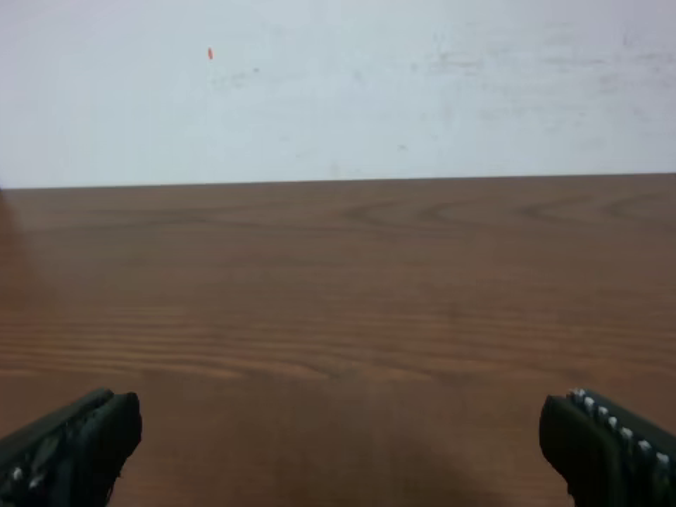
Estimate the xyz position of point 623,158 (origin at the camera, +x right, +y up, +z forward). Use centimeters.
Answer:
(36.3, 12.1, 57.4)

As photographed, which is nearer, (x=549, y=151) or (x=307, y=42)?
(x=307, y=42)

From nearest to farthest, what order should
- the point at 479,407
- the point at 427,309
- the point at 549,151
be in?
the point at 479,407 < the point at 427,309 < the point at 549,151

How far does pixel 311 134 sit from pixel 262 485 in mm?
431

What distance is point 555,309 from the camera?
0.369 meters

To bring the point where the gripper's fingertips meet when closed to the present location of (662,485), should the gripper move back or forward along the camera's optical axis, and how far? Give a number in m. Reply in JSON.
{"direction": "back", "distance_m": 0.033}

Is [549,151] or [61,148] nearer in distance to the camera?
[549,151]

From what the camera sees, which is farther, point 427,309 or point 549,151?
point 549,151

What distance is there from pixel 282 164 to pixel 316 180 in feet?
0.163

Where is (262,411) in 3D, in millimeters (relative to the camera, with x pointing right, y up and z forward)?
(-49, -104, 300)

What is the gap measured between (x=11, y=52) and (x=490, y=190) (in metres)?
0.607

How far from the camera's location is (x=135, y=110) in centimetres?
58.1

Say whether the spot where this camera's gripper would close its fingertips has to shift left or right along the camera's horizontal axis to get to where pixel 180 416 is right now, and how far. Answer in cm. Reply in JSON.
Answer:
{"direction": "left", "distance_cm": 10.3}

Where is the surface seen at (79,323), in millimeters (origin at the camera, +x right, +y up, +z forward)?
(-219, -59, 389)

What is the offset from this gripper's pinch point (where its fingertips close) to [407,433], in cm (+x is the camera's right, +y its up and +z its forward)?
(4.3, -7.6, 18.4)

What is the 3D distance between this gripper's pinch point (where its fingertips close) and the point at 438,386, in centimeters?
23.0

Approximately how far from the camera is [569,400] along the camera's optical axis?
0.283 feet

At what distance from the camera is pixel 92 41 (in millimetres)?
542

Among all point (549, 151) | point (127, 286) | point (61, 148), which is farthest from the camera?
point (61, 148)

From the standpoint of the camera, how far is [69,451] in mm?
71

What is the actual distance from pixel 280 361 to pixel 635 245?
36.0 centimetres

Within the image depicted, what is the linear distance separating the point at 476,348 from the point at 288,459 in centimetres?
15.7

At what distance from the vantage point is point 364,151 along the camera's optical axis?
0.590 meters

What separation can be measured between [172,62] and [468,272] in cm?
42.3

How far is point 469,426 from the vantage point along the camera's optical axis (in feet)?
0.921

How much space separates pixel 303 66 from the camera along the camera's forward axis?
54.2 cm

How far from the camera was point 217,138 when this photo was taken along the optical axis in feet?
1.949
